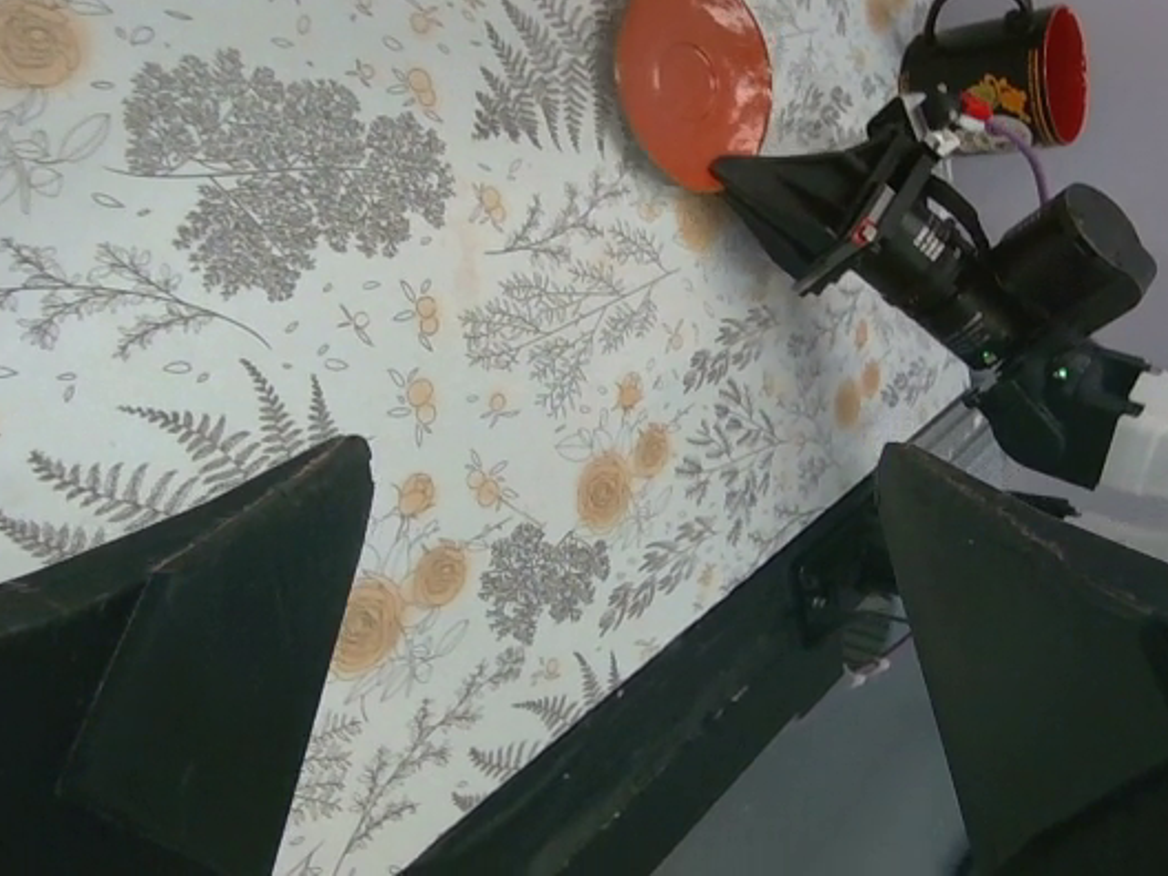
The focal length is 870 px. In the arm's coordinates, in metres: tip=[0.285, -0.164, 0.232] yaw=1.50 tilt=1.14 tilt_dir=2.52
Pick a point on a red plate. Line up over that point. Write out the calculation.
Red plate: at (689, 56)
Where the gripper would land: (146, 407)
Offset right in the image: about 0.266 m
Offset up in the image: about 0.184 m
Image right, in the arm's axes = (cos(yaw), sin(yaw)) = (cos(1.50), sin(1.50)) = (0.071, 0.997)
Image up, in the arm's axes = (-sin(yaw), cos(yaw)) = (-0.997, 0.071)
Move = offset right * image right + offset up * image up = 0.266 * (0.071, 0.997) + 0.184 * (-0.997, 0.071) = (-0.165, 0.278) m
Goal = tip + move = (0.285, -0.164) + (-0.165, 0.278) = (0.120, 0.114) m
Length of the move = sqrt((-0.165)^2 + 0.278^2) = 0.323 m
Lined up to begin with (within 0.02 m)? 0.323 >= 0.02, so no
